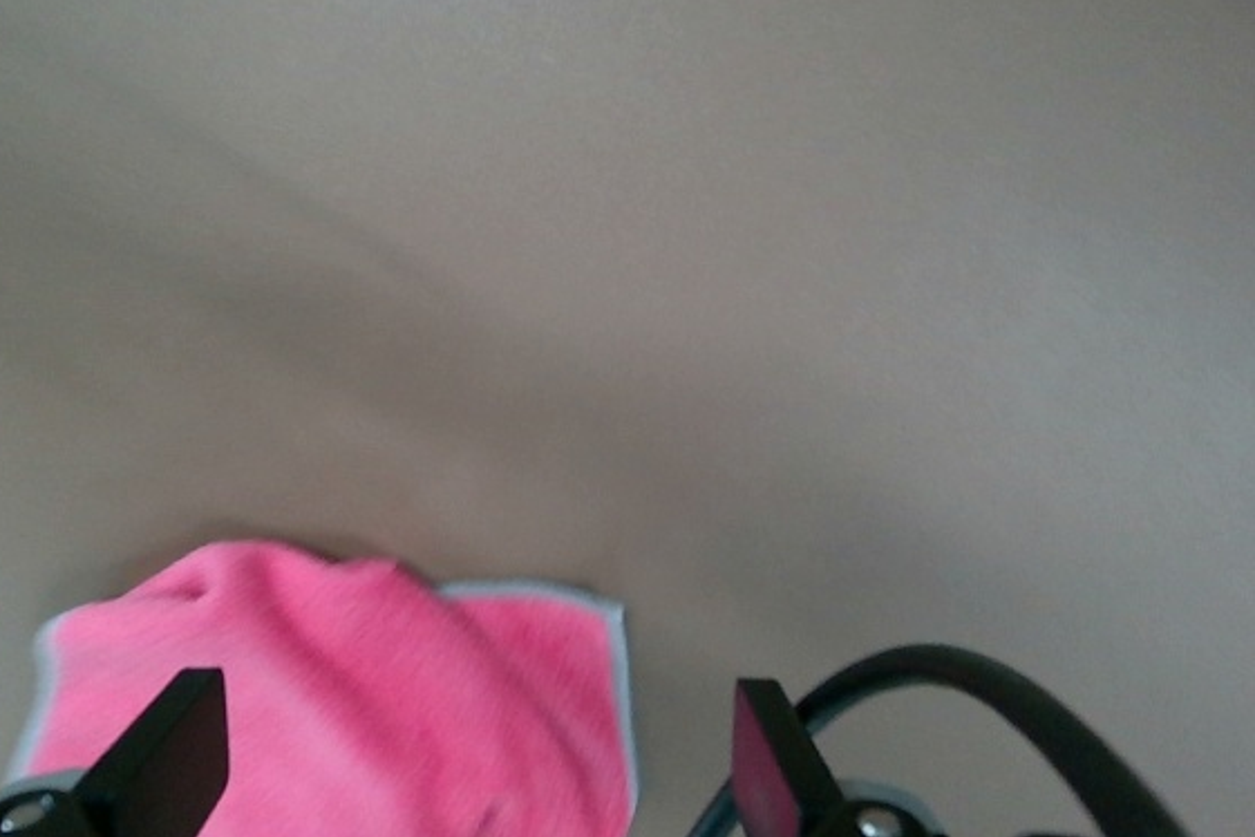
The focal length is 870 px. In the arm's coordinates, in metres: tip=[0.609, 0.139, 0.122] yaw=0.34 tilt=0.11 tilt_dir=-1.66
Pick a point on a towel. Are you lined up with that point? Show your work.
Towel: at (428, 730)
Going straight down, the gripper lands at: (525, 473)
Error right in the image ≈ -0.033 m
Error up in the image ≈ -0.083 m
Image right, in the arm's axes = (cos(yaw), sin(yaw)) = (cos(0.34), sin(0.34)) = (0.943, 0.333)
Image up, in the arm's axes = (-sin(yaw), cos(yaw)) = (-0.333, 0.943)
Move = error right × image right + error up × image up = -0.033 × (0.943, 0.333) + (-0.083) × (-0.333, 0.943) = (-0.003, -0.089) m
New position = tip + move = (0.609, 0.139) + (-0.003, -0.089) = (0.606, 0.050) m
Length of the move = √((-0.003)² + (-0.089)²) = 0.089 m
Lined up (within 0.02 m)? 0.089 ≥ 0.02, so no
